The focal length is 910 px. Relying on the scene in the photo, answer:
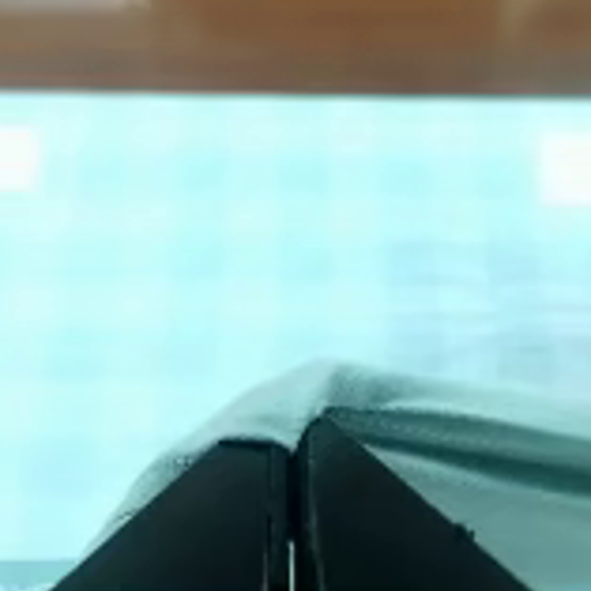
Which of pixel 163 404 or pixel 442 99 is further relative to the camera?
pixel 442 99

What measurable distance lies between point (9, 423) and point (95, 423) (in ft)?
0.183

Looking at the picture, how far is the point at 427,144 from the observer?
0.706m

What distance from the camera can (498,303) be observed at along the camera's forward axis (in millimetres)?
641

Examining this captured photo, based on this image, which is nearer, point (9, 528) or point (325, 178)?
point (9, 528)

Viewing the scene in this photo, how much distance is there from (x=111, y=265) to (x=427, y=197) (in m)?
0.239

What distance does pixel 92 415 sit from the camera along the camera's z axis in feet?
1.938

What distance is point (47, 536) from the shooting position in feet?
1.819

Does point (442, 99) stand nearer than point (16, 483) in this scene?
No

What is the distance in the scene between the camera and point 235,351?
619 millimetres

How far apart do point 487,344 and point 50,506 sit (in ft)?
1.005

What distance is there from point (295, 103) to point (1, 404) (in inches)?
12.50

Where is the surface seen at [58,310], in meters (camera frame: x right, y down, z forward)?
(-0.164, 0.010, 0.625)

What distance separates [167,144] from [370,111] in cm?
16.3

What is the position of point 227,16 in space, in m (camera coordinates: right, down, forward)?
(-0.053, -0.217, 0.706)

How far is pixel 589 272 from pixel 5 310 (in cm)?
41.5

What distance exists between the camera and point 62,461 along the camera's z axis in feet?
1.891

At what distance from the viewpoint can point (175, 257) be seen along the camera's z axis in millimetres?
646

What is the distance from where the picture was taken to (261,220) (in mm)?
662

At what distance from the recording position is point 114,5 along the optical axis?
27.55 inches

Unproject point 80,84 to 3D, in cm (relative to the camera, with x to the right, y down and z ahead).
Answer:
(-16.9, -16.6, 71.4)
